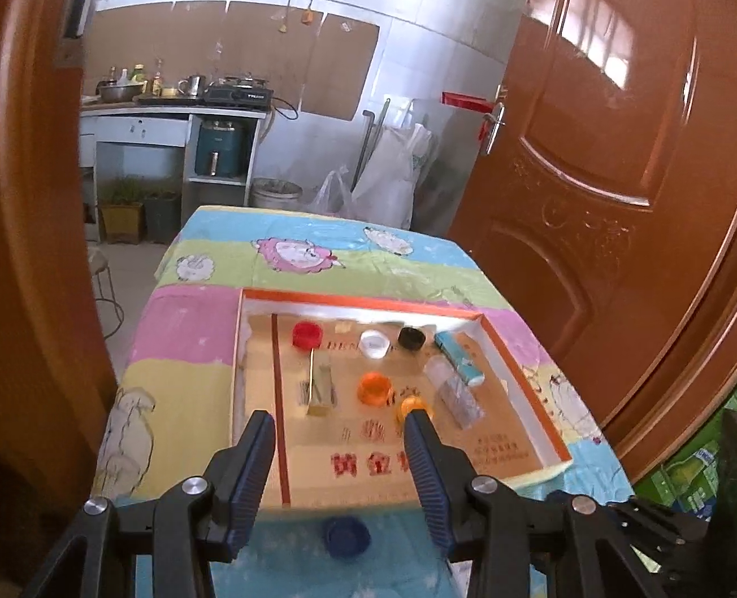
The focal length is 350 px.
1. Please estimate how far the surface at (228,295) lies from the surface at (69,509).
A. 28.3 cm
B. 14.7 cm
A.
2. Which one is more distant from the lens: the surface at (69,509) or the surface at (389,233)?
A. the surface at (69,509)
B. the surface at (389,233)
B.
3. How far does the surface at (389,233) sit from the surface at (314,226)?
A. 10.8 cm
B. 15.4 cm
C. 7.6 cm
B.
